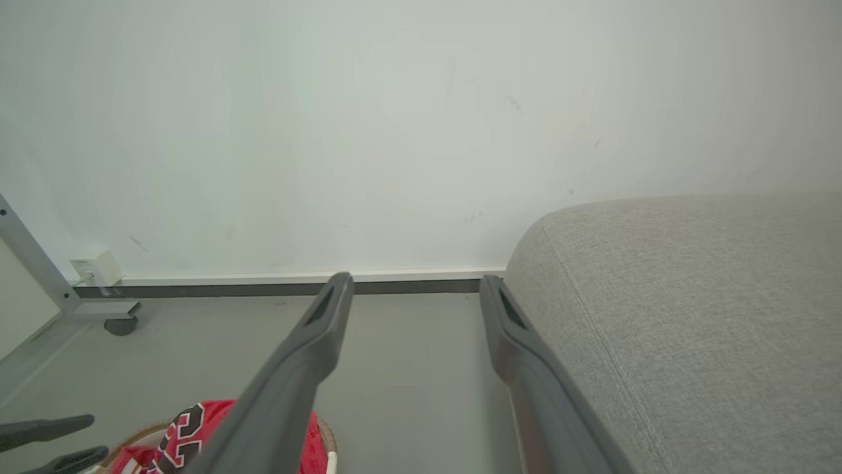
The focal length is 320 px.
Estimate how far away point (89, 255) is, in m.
0.789
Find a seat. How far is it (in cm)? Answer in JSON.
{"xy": [690, 316], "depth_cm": 22.8}
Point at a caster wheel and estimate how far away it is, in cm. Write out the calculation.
Location: (122, 323)
Edges: (104, 329), (137, 325)
Span in pixels = √((137 − 104)² + (329 − 325)²) = 33 px
Real span ≈ 7.6 cm
Distance from the camera = focal length × real span ÷ span in pixels = 320 × 7.6 ÷ 33 = 73.7 cm
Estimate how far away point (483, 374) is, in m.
0.615
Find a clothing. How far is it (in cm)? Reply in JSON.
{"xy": [191, 428], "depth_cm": 39.1}
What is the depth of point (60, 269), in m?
0.795
